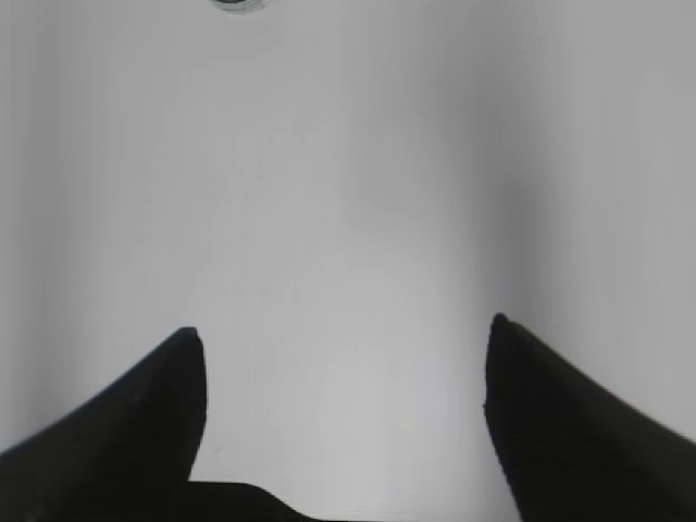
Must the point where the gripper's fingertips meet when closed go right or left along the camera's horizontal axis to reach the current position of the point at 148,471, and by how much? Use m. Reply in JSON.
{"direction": "left", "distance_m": 0.033}

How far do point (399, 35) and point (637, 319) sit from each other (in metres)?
0.27

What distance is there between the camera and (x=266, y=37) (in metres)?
0.42

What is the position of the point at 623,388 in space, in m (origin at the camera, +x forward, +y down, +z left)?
(0.374, 0.103, -0.190)

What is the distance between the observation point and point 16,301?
1.410ft

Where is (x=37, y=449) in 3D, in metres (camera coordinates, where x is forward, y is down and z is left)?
(0.074, 0.029, 0.043)

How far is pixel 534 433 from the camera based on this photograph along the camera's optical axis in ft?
0.31

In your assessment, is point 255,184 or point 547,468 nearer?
point 547,468

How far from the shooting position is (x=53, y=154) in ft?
1.42

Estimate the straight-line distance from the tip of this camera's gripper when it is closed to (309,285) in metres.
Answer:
0.28

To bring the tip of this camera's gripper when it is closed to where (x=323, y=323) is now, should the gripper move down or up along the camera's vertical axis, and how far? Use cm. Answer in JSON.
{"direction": "down", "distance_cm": 3.7}

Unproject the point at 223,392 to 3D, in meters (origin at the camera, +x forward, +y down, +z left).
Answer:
(0.407, 0.115, 0.097)

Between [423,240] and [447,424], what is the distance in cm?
13.4

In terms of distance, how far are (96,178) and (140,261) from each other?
7.6 cm

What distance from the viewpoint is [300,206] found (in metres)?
0.41

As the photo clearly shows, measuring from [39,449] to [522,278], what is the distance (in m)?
0.35

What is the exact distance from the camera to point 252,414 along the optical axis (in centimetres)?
40.3

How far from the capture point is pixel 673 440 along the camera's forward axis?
74 mm

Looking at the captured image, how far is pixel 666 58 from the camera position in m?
0.38

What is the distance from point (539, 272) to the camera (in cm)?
38.5

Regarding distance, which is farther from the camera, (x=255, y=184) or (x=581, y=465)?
(x=255, y=184)

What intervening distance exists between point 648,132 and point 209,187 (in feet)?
1.07

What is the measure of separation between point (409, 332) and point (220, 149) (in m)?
0.20

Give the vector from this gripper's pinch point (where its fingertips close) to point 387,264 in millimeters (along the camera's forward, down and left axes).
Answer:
(277, -8, -29)
